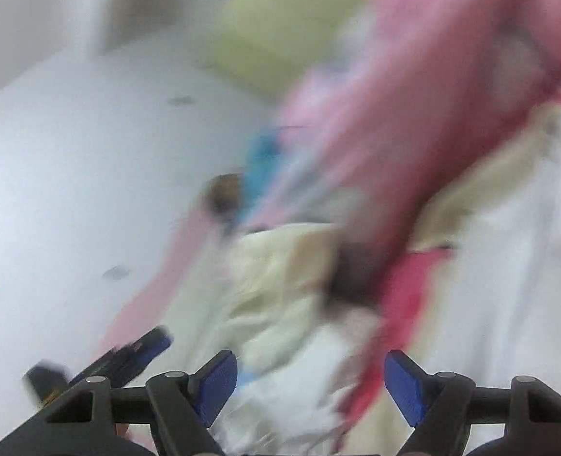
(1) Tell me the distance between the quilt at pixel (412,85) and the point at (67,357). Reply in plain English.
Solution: Approximately 140 centimeters.
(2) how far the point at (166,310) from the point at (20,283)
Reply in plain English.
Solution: Close to 68 centimeters.
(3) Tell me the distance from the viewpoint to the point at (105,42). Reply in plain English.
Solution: It's about 201 centimeters away.
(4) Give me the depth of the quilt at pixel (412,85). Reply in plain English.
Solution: Looks like 46 centimeters.
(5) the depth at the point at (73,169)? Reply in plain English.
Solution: 157 centimeters, roughly.
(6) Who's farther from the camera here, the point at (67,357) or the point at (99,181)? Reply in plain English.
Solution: The point at (99,181) is further.
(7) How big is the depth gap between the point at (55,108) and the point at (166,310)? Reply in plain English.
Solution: My estimate is 34 centimeters.
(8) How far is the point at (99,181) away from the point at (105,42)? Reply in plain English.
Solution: 117 centimeters
